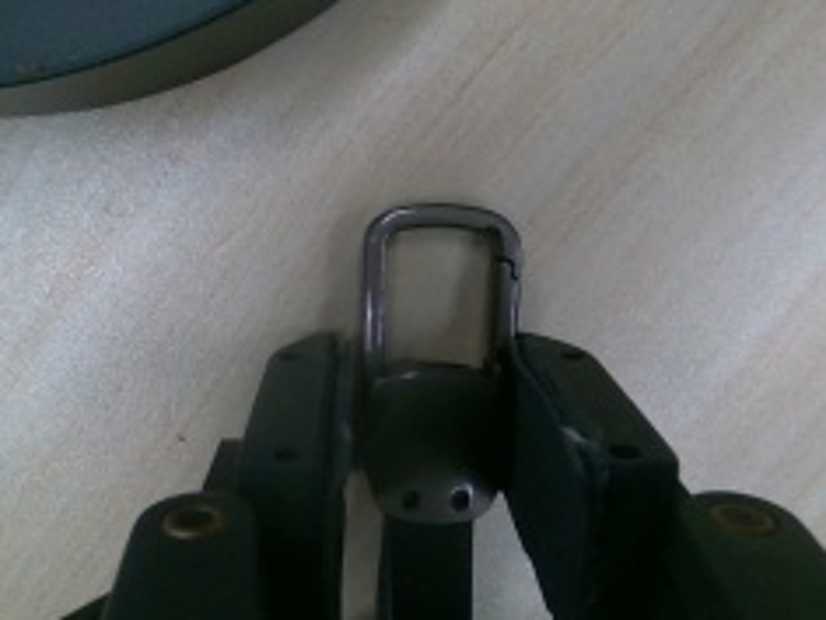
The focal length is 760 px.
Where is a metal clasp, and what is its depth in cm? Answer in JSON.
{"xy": [442, 281], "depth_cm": 10.7}
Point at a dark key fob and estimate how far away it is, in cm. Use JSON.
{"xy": [421, 457], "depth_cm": 8.9}
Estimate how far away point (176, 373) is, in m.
0.107
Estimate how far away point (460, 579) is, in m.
0.090
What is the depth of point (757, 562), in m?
0.063
